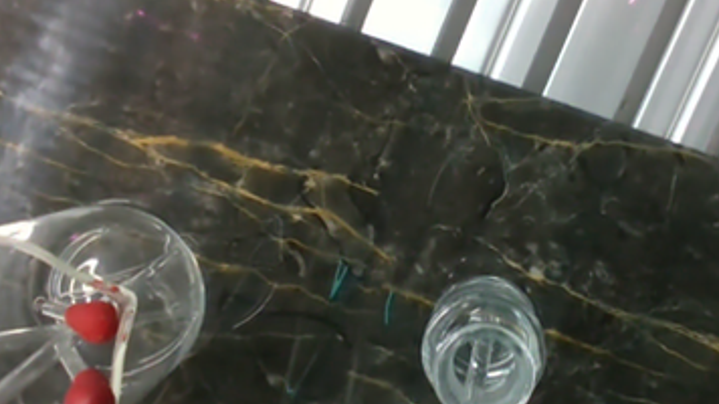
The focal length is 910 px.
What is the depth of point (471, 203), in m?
0.378
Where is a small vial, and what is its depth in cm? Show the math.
Location: (481, 344)
Opposite edges: (423, 351), (542, 351)
Size in the image = 542 − 423 = 119 px
Real size ≈ 4.3 cm
Distance = focal length × real size ÷ size in the image = 910 × 4.3 ÷ 119 = 32.9 cm
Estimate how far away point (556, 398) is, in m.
0.386
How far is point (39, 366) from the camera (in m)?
0.320
